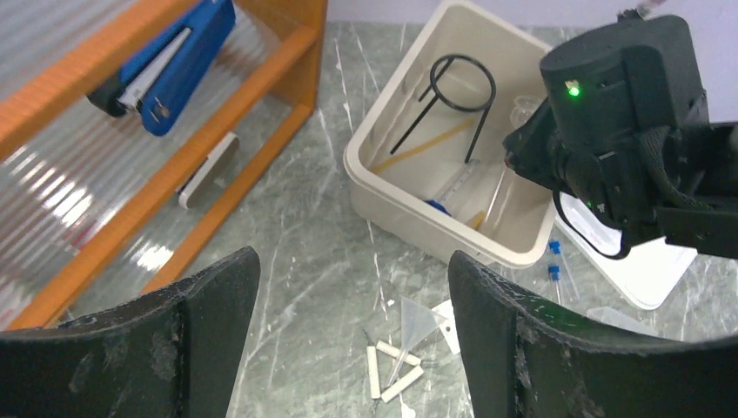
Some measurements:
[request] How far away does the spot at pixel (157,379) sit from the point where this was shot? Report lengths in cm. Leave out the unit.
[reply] 7.8
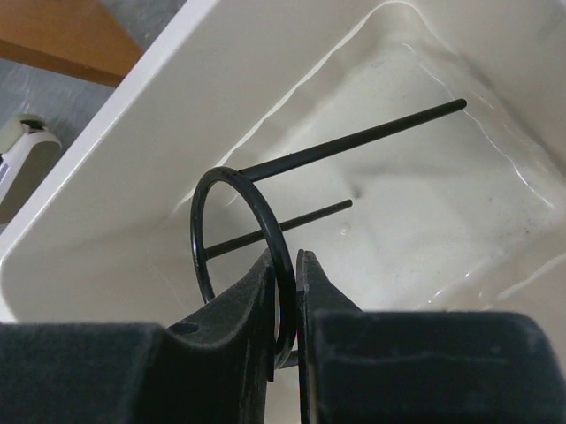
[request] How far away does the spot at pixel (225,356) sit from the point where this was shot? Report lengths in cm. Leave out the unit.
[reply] 5.9
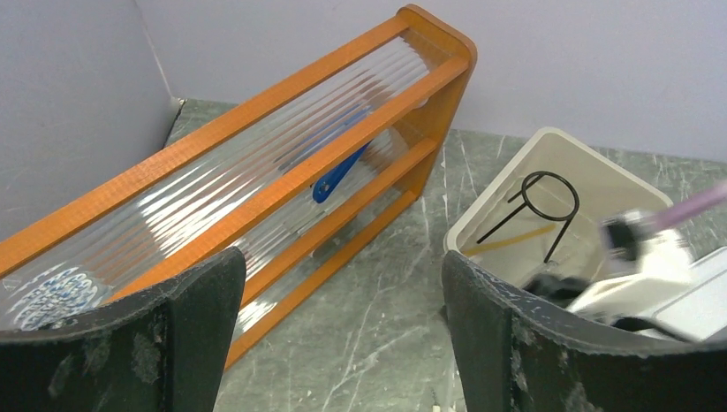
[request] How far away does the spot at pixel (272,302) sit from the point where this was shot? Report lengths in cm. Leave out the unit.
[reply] 54.4
